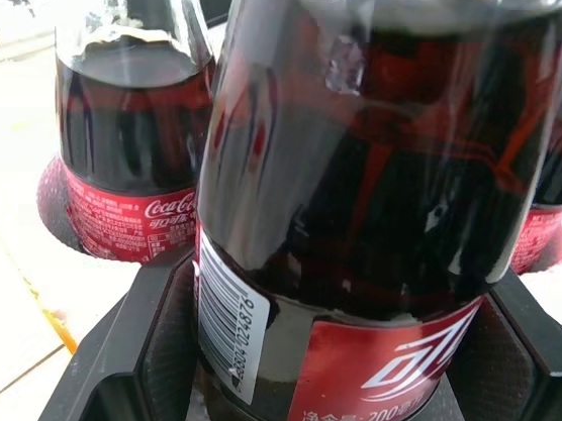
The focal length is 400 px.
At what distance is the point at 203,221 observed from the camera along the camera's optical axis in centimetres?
6.1

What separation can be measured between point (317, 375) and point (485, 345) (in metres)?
0.03

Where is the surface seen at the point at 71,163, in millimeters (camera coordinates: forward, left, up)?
(102, 54, 12)

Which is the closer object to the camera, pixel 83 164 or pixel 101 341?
pixel 101 341

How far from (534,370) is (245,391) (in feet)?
0.15

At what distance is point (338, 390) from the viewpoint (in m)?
0.06

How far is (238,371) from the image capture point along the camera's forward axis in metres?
0.07

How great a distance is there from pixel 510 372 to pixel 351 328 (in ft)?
0.10

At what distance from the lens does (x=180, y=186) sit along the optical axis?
10.2 centimetres

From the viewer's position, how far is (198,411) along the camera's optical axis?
0.264ft

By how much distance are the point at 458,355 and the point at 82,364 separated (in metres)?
0.07

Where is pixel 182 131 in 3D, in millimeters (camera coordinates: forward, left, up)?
(97, 24, 19)

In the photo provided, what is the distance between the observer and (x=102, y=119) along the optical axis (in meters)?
0.09

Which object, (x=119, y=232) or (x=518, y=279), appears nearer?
(x=518, y=279)

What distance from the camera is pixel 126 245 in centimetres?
10.7

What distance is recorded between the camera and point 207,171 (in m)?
0.06

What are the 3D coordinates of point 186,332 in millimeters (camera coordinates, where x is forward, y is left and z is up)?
(74, 18, -23)

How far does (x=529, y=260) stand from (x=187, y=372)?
0.320 feet

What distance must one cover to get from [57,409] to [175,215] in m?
0.06

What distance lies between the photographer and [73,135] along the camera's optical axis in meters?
0.10

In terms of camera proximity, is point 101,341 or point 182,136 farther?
point 182,136
